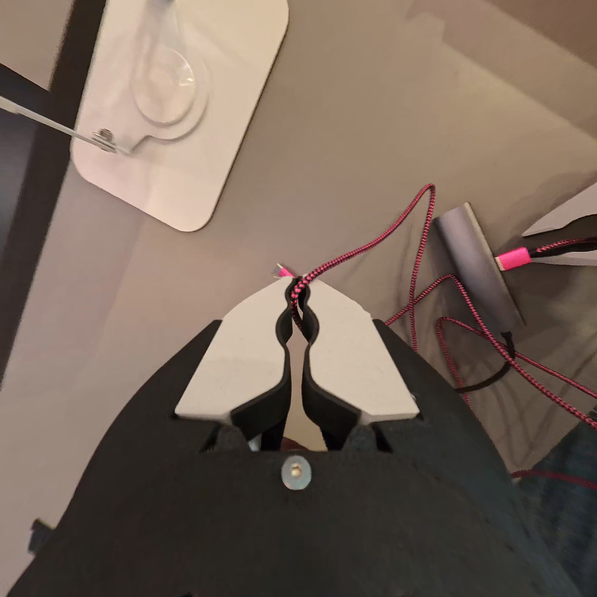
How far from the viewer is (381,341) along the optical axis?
84 millimetres

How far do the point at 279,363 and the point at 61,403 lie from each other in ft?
1.368

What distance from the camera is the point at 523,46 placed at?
19.3 centimetres

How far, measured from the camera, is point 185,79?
0.228 m

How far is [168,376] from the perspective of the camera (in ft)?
0.238

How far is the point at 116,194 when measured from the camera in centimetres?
26.6

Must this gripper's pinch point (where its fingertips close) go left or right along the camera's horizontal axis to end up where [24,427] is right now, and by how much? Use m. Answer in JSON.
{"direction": "left", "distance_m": 0.383}

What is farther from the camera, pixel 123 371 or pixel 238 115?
pixel 123 371

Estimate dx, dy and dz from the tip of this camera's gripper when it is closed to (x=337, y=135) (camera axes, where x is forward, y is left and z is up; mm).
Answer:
(83, -35, 137)

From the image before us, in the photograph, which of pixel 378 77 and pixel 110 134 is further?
pixel 110 134

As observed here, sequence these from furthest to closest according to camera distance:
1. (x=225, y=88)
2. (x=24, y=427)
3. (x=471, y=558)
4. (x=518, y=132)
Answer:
(x=24, y=427) > (x=225, y=88) > (x=518, y=132) > (x=471, y=558)

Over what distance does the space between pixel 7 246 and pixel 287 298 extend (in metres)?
0.401

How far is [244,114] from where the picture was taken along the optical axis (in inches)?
9.15

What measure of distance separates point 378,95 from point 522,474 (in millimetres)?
382

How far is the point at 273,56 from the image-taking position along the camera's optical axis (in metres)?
0.220

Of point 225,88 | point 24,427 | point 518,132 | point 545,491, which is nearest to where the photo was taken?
point 518,132

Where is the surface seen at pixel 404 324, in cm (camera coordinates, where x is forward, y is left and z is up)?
(24.5, -10.3, -2.6)

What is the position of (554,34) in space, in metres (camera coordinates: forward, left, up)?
(0.189, -0.193, 0.199)

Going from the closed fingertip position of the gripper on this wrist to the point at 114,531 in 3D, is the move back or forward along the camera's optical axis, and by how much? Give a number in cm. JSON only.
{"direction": "back", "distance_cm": 10.1}

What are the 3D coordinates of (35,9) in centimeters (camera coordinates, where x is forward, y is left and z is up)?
(25.0, 26.2, 28.8)

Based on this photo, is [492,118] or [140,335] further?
[140,335]

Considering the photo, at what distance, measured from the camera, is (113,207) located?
0.273m

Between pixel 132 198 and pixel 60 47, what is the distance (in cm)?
16.2

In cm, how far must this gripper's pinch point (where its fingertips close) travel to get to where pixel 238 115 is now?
19.2

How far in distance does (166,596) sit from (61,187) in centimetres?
38.3

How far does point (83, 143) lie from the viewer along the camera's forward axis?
10.28 inches

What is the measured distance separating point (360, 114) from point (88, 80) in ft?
0.901
